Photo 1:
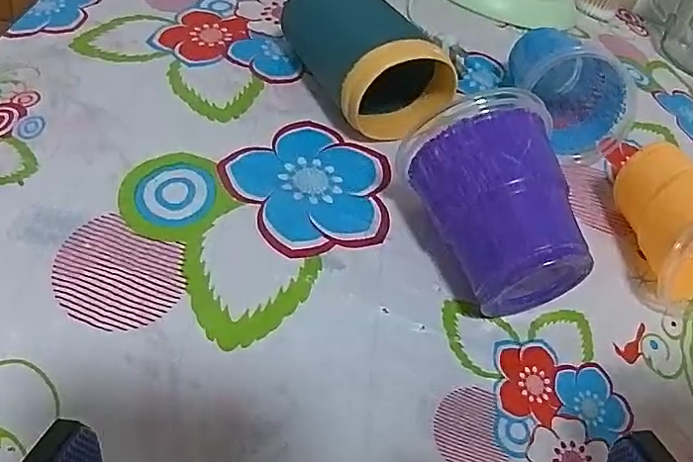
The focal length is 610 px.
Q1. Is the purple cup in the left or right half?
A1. right

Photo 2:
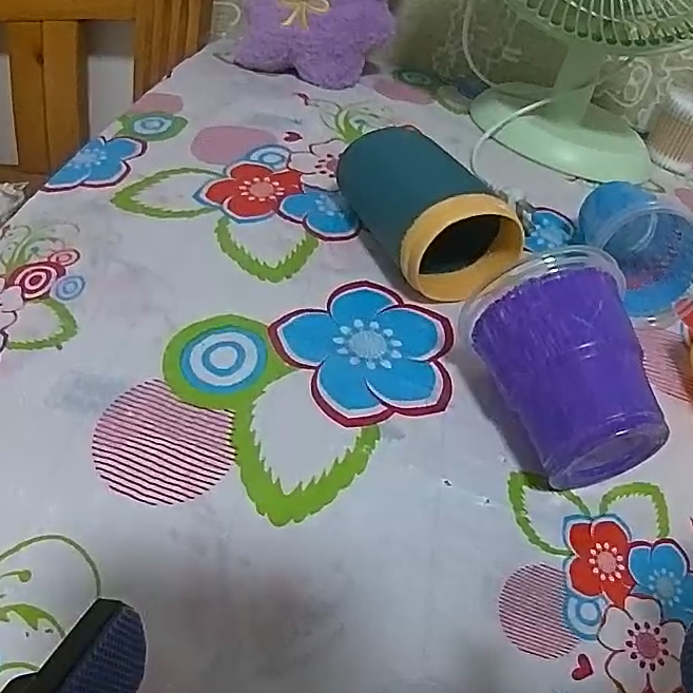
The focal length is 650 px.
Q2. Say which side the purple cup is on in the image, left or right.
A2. right

